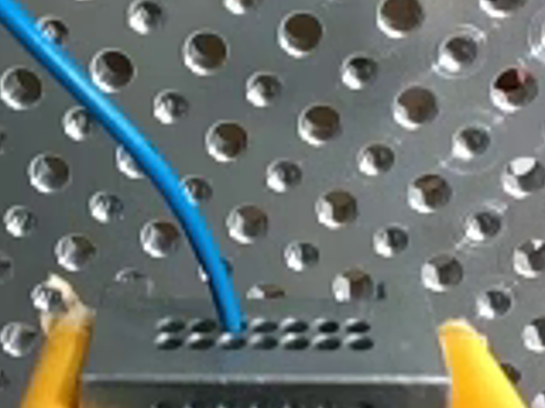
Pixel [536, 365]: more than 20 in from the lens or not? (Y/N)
N
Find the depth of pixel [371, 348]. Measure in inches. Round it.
Close to 5 in.
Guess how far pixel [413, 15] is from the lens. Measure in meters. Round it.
It's roughly 0.21 m from the lens.
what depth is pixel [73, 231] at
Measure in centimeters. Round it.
About 23 cm.
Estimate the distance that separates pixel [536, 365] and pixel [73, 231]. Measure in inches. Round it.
Approximately 4 in.
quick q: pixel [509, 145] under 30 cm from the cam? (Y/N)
Y
